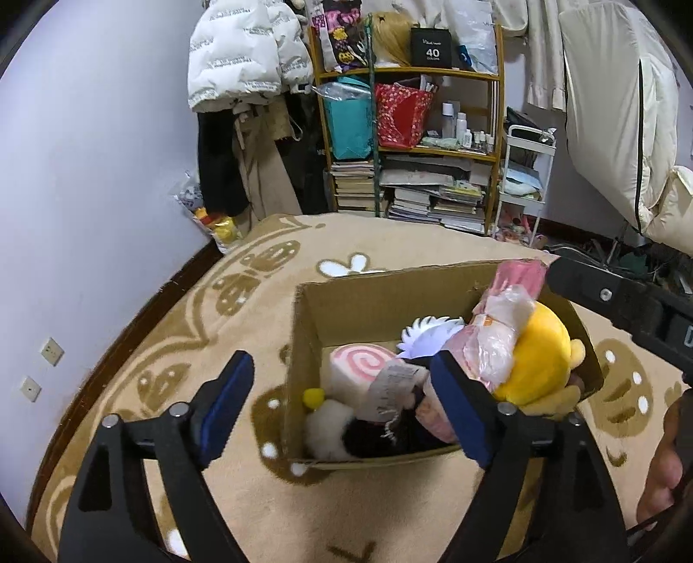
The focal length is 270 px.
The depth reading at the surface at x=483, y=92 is 0.81 meters.
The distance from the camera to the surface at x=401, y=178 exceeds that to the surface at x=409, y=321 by 0.74 meters.
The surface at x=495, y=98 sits 0.70 meters from the camera.
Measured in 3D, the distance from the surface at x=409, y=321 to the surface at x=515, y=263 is 0.13 meters.
